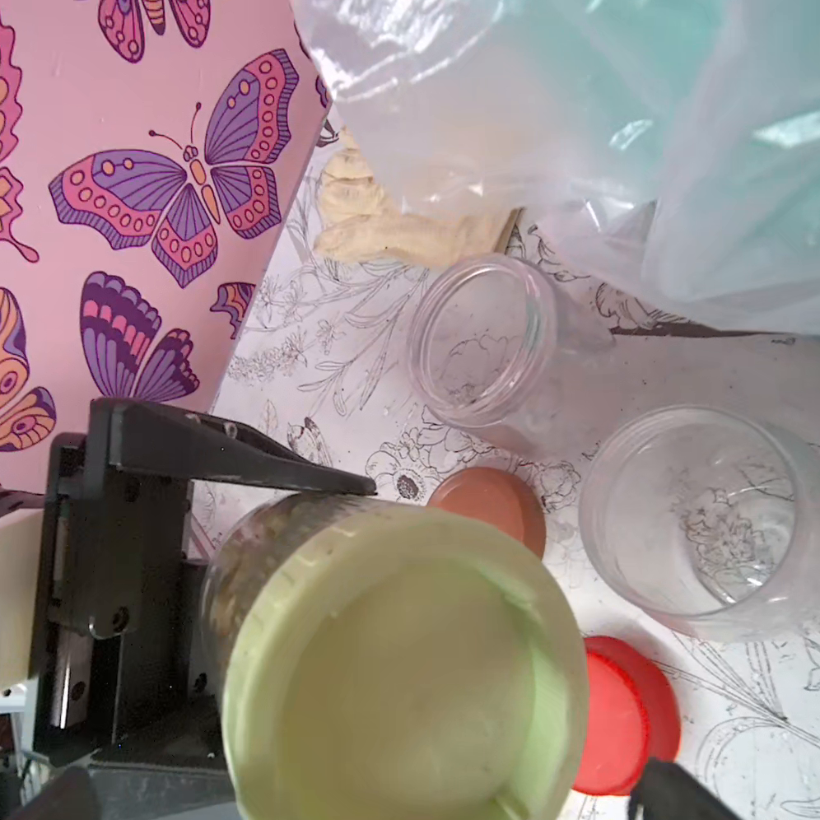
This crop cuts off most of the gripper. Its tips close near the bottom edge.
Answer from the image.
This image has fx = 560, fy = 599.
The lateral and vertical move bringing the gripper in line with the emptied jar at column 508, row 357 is 6.4 cm right and 2.2 cm up.
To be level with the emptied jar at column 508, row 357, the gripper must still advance 19.4 cm.
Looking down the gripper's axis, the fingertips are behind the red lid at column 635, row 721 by 12.3 cm.
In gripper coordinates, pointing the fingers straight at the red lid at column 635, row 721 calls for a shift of 12.3 cm right and 11.9 cm down.
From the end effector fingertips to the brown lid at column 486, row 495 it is 27.2 cm.
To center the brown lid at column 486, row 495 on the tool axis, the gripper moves 7.4 cm right and 7.5 cm down.
